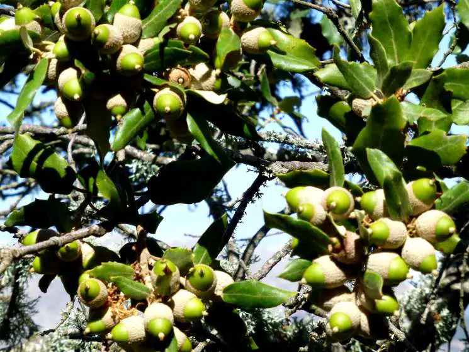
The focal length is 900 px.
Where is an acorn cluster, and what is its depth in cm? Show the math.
Pixel: (368, 252)
Endpoints: (319, 305), (434, 181)
Apparent size = sqrt((434 - 319)**2 + (305 - 181)**2) = 169 px
Actual size ~ 8.3 cm
Distance = focal length * actual size / apparent size = 900 * 8.3 / 169 = 44.2 cm
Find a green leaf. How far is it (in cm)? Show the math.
Pixel: (382, 133)
Endpoints: (365, 173), (396, 99)
Apparent size = sqrt((396 - 365)**2 + (173 - 99)**2) = 80 px
Actual size ~ 4.1 cm
Distance = focal length * actual size / apparent size = 900 * 4.1 / 80 = 46.1 cm
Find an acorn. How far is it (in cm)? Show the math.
Pixel: (388, 267)
Endpoints: (368, 257), (409, 278)
Apparent size = sqrt((409 - 368)**2 + (278 - 257)**2) = 46 px
Actual size ~ 2.2 cm
Distance = focal length * actual size / apparent size = 900 * 2.2 / 46 = 43.0 cm
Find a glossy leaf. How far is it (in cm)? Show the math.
Pixel: (254, 295)
Endpoints: (222, 293), (293, 296)
Apparent size = sqrt((293 - 222)**2 + (296 - 293)**2) = 71 px
Actual size ~ 3.7 cm
Distance = focal length * actual size / apparent size = 900 * 3.7 / 71 = 46.9 cm
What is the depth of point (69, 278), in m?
0.50
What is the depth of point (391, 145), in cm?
45.6
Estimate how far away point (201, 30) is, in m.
0.49
